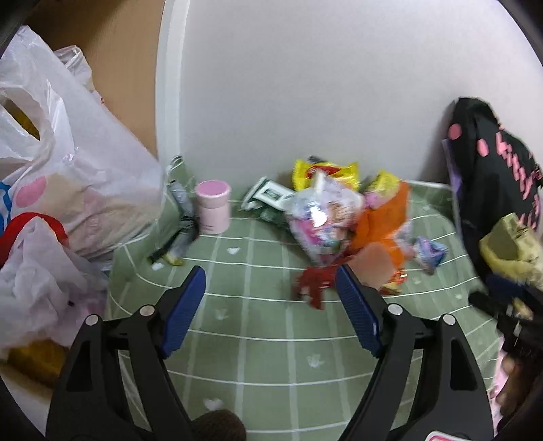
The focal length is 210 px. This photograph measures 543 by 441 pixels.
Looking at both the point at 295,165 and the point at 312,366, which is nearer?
the point at 312,366

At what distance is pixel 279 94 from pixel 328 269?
271mm

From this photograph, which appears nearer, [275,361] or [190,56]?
[275,361]

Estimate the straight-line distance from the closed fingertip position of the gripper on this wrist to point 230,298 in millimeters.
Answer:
112

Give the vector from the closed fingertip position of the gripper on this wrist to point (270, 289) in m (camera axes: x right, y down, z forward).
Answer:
(0.002, 0.049, 0.104)

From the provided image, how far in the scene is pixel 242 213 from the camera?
345 millimetres

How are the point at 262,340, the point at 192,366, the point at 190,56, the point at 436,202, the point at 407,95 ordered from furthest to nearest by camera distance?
the point at 436,202 > the point at 407,95 > the point at 190,56 > the point at 262,340 > the point at 192,366

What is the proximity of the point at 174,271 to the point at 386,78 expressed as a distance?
17.84 inches

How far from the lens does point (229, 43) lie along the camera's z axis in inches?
9.30

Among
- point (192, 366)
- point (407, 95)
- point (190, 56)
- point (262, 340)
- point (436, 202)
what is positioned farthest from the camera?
point (436, 202)

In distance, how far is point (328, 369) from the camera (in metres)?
0.158

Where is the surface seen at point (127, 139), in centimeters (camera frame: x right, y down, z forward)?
(-15.0, -8.2, 17.1)

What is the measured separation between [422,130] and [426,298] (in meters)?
0.325

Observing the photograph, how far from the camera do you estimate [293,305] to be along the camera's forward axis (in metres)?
0.220

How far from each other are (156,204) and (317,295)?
199mm

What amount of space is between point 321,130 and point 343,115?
0.050 meters

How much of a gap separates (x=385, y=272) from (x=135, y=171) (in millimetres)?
273

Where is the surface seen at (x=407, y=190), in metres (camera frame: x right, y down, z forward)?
(0.188, -0.037, 0.237)

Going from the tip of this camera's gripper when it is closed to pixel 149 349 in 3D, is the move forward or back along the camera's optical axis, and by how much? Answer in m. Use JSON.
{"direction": "back", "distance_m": 0.081}

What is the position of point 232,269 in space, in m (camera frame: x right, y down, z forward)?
(-0.045, 0.064, 0.251)

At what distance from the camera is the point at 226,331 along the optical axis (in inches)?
7.25

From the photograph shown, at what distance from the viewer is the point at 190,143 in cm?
33.4

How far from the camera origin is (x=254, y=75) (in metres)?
0.273

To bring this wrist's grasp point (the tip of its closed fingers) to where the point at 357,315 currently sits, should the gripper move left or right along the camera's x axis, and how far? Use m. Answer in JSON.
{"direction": "right", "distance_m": 0.038}

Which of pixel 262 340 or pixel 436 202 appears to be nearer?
pixel 262 340

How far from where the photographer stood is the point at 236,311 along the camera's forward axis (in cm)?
20.5

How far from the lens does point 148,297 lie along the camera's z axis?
0.195 m
